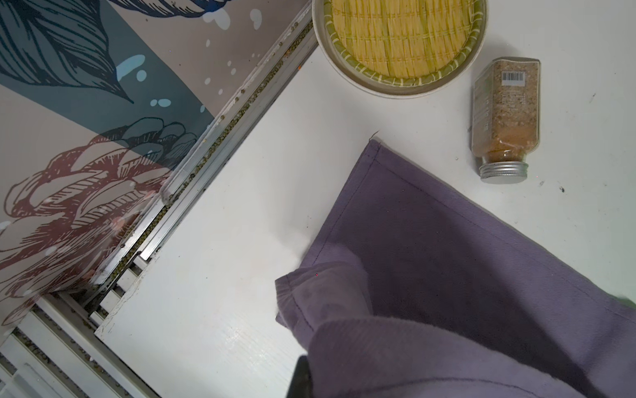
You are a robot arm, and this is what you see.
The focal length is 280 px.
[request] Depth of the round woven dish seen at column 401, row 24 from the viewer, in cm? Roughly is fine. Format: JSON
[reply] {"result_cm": 33}
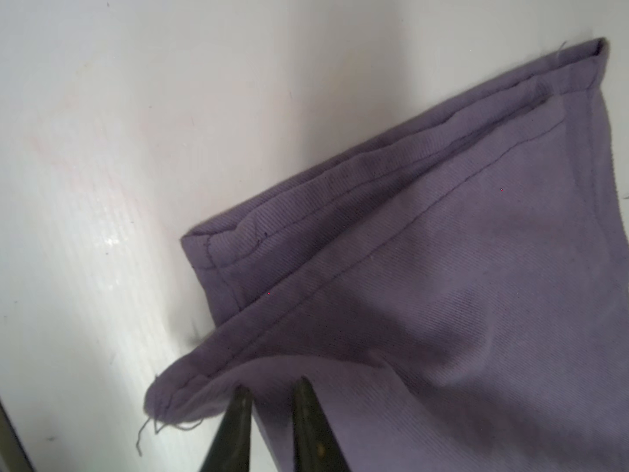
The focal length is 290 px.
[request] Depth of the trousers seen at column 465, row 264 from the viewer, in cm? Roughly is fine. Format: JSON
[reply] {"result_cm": 15}
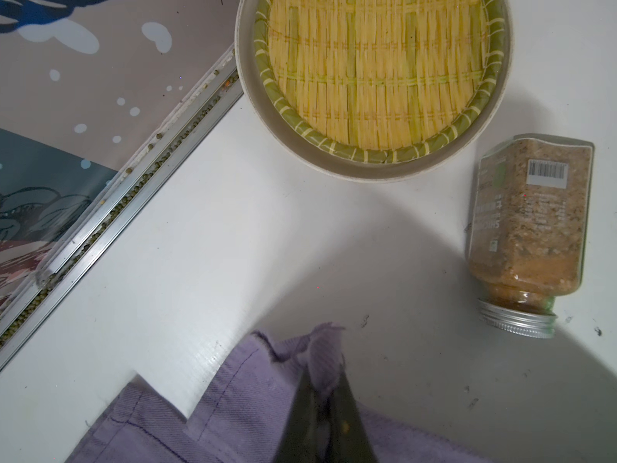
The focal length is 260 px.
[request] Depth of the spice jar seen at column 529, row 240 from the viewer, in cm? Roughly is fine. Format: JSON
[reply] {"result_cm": 15}
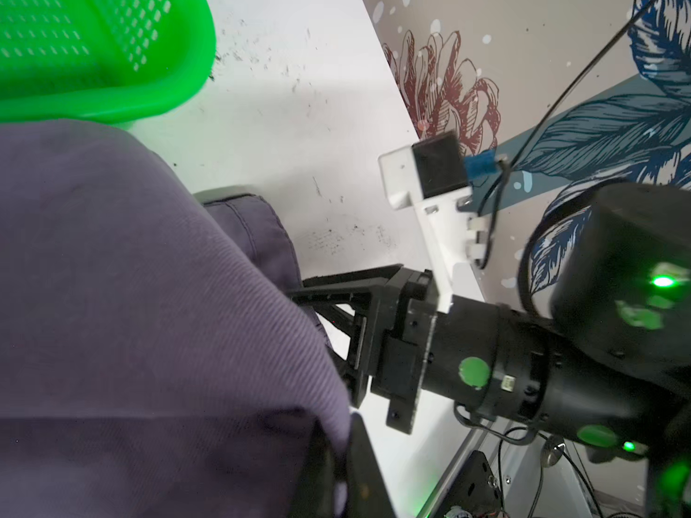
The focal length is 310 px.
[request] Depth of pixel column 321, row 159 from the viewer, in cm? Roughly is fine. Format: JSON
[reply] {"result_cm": 35}
